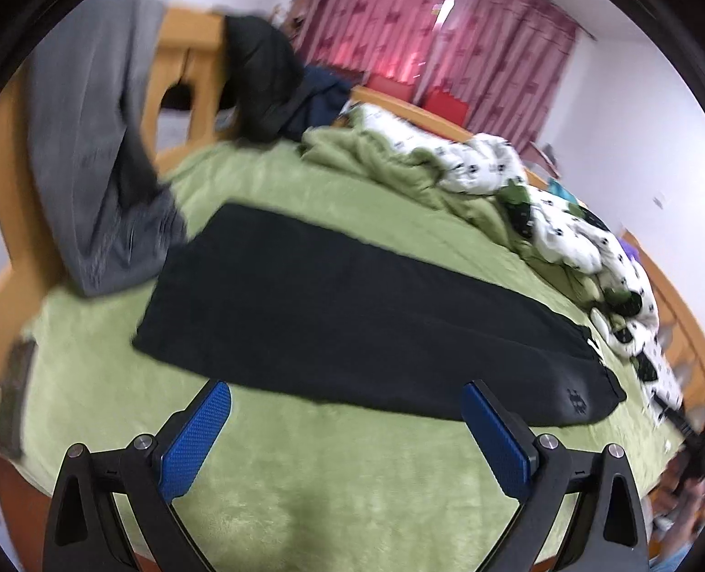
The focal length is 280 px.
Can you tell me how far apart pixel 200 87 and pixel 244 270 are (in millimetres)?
518

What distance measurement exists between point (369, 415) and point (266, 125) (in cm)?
76.2

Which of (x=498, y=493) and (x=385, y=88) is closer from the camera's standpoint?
(x=498, y=493)

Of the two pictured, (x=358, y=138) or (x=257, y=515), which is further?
(x=358, y=138)

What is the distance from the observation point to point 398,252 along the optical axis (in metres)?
0.53

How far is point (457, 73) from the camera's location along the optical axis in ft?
5.63

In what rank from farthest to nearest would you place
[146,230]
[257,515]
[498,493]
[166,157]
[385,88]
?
1. [385,88]
2. [166,157]
3. [146,230]
4. [498,493]
5. [257,515]

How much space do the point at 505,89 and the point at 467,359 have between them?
101.85 inches

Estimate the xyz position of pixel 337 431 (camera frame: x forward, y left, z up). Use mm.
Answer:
(246, 14, -141)

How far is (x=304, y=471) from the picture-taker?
0.674 feet

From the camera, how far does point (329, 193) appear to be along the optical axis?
649 millimetres

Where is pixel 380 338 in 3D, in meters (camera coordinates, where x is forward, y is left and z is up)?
(0.336, -0.034, -0.064)

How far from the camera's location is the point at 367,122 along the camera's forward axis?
826mm

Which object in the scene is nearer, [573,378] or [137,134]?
[137,134]

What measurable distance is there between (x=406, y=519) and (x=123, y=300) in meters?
0.39

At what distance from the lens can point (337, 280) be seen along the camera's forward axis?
0.40m

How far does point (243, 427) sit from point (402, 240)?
475 millimetres

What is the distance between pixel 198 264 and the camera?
291 mm

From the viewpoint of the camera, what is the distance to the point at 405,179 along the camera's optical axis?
0.77m

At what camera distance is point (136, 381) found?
0.20m

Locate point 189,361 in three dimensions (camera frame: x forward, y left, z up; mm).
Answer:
(237, 162, -73)

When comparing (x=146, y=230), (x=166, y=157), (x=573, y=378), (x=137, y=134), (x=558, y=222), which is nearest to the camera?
(x=137, y=134)

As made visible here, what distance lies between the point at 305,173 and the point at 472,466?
0.73m
